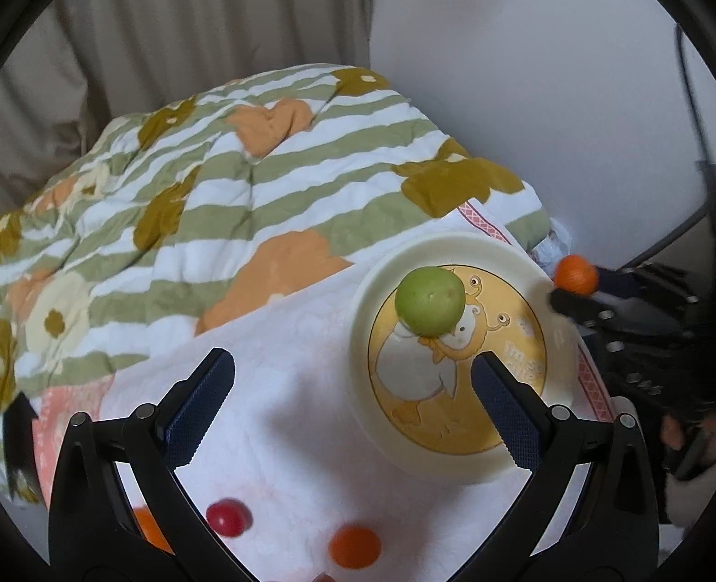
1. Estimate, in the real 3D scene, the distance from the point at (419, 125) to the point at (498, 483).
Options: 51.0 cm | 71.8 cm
71.8 cm
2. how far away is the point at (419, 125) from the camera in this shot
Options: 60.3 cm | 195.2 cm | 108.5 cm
60.3 cm
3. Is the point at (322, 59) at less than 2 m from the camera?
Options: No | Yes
Yes
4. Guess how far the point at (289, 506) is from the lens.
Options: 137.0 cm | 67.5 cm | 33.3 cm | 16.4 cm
16.4 cm
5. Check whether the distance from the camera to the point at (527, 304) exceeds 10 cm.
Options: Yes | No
Yes
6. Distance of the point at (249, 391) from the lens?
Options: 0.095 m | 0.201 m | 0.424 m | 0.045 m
0.201 m
